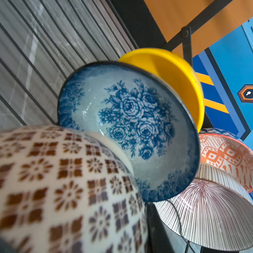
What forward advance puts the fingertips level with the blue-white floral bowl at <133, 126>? 8.0 cm
